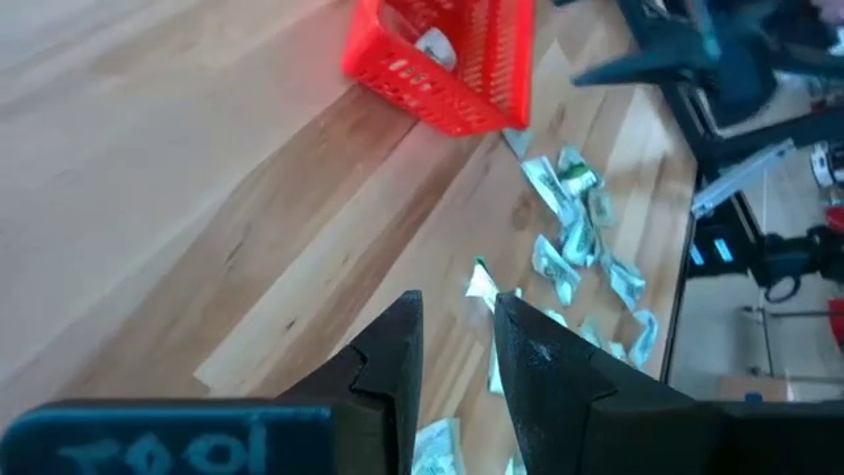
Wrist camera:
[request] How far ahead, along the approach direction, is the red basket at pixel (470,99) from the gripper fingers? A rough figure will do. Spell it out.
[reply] fifteen centimetres
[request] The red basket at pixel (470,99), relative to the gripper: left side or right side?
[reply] right
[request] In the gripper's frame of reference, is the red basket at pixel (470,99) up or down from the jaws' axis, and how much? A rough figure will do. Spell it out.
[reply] up by five centimetres
